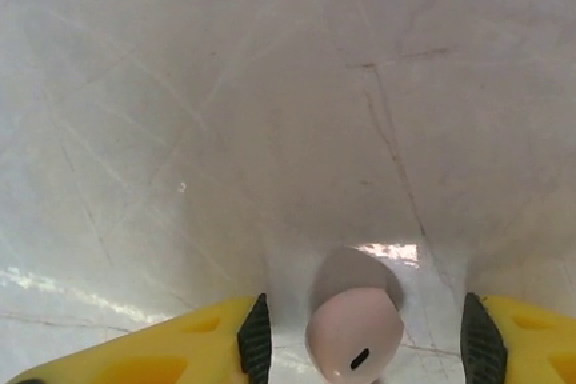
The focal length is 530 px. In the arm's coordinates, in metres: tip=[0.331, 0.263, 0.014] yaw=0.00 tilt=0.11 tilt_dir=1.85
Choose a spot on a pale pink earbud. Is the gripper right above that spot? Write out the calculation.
Pale pink earbud: pixel (355, 331)
Going straight down, the gripper lands at: (364, 323)
Gap right in the image ~ -0.001 m
Gap up in the image ~ 0.005 m
Image right, in the arm's axes = (cos(yaw), sin(yaw)) = (cos(0.00), sin(0.00)) = (1.000, 0.000)
Image up, in the arm's axes = (-sin(yaw), cos(yaw)) = (0.000, 1.000)
Move = gap right * image right + gap up * image up = -0.001 * (1.000, 0.000) + 0.005 * (0.000, 1.000) = (-0.001, 0.005) m
Goal = tip + move = (0.331, 0.263) + (-0.001, 0.005) = (0.330, 0.268) m
Length of the move = sqrt((-0.001)**2 + 0.005**2) = 0.005 m
Lined up (within 0.02 m)? 0.005 < 0.02, so yes
